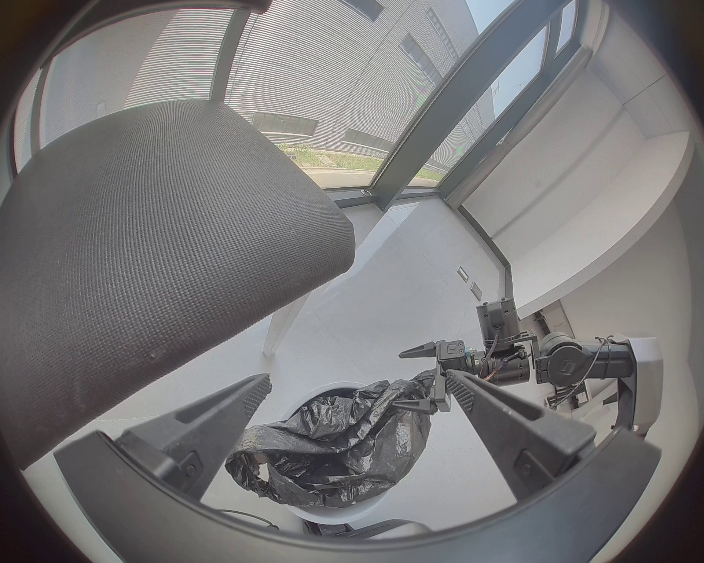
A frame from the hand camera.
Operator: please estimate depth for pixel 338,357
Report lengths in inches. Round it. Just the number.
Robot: 22
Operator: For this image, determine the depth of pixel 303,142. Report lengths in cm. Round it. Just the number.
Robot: 57
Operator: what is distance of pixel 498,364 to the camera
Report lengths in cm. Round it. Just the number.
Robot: 20
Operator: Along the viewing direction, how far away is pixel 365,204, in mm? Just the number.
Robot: 1104
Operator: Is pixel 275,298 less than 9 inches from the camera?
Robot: yep
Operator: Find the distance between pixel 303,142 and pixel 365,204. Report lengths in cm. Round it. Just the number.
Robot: 59
